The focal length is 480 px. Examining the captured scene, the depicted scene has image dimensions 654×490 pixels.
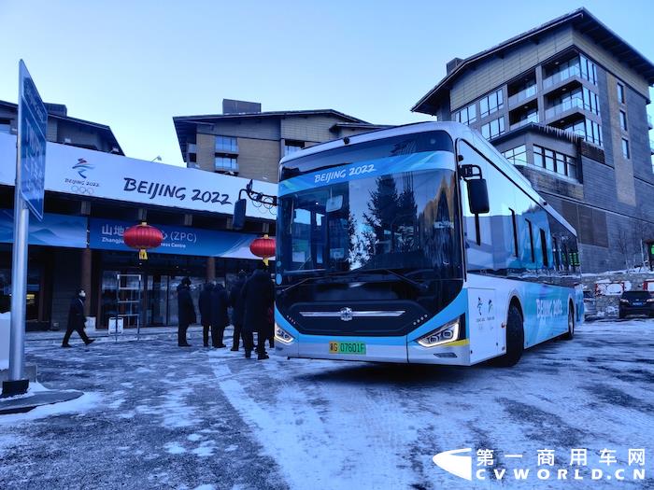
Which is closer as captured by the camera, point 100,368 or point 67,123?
point 100,368

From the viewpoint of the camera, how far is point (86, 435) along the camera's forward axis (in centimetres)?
429

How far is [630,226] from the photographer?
45812 millimetres

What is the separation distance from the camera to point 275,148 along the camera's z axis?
43.5m

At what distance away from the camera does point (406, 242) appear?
5.78 meters

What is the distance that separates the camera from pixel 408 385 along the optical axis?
630 cm

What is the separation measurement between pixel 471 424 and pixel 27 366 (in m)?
6.17

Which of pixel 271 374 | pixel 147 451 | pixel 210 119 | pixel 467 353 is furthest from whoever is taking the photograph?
pixel 210 119

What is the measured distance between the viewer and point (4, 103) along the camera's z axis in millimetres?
32312

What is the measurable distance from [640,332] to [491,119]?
36.6m

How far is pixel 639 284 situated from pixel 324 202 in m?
25.5

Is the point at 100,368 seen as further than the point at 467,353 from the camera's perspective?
Yes

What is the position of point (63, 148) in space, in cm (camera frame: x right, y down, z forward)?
(-886, -323, 1625)

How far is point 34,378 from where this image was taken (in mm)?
6957

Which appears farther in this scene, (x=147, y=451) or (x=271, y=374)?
(x=271, y=374)

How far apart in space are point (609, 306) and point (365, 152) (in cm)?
2511

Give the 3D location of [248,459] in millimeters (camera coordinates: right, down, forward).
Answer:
(-578, 1574, 3547)

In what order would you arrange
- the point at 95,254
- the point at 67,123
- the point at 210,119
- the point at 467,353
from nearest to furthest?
the point at 467,353 → the point at 95,254 → the point at 67,123 → the point at 210,119

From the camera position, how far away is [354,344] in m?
5.99

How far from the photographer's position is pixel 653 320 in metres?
20.1

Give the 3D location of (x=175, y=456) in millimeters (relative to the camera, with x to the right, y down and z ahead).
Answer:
(-1139, 1591, 3633)

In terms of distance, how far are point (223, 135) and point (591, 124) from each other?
32.9 metres

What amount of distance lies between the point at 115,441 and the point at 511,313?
5.74 metres
